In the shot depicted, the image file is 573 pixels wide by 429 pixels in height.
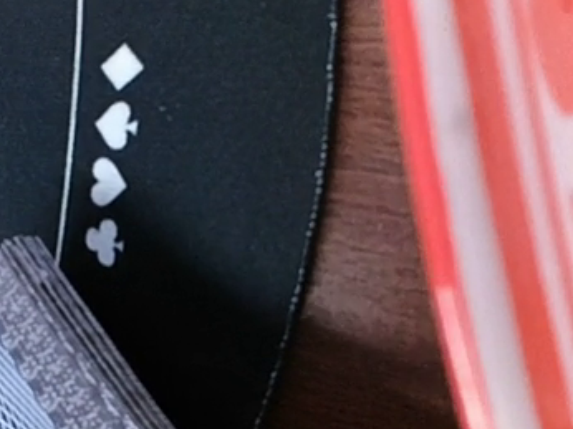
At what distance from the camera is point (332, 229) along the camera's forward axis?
8.4 centimetres

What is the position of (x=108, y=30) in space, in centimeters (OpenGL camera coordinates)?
(-3.2, 3.4, -9.6)

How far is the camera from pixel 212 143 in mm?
90

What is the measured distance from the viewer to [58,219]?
0.105 metres

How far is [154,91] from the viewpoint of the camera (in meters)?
0.093

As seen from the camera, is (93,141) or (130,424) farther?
(93,141)

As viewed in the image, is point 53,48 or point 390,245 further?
point 53,48

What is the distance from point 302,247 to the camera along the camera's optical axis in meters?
0.085

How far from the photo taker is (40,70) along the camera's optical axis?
0.342ft

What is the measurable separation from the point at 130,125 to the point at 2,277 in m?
0.035

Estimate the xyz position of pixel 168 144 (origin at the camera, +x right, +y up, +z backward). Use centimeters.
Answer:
(-2.0, 1.2, -9.3)

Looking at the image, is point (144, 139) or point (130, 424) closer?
point (130, 424)

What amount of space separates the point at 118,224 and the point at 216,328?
2.6cm

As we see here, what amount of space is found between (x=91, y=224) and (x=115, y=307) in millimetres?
16

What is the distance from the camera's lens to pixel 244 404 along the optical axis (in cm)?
9.1

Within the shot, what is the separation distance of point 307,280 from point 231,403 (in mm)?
26

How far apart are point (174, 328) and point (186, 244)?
0.015 metres

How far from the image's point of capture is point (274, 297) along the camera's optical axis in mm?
87

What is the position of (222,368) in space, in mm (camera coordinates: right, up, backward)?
(-11, -26, -92)

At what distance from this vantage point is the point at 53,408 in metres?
0.078
